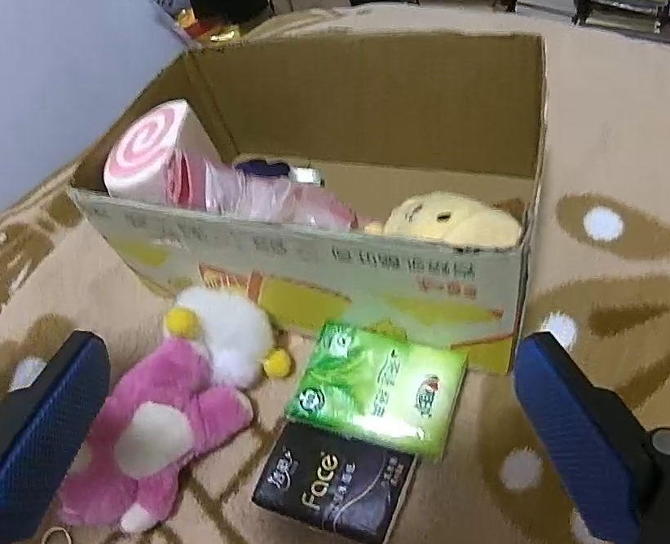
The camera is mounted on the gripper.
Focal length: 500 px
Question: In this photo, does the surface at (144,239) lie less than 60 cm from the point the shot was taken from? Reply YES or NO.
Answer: YES

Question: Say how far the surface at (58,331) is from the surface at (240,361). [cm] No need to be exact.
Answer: 17 cm

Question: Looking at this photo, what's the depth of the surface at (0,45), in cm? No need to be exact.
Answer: 90 cm

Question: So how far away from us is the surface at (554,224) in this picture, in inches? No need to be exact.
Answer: 12 in

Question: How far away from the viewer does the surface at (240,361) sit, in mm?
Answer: 260 mm

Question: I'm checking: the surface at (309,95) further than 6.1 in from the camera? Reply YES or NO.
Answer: YES

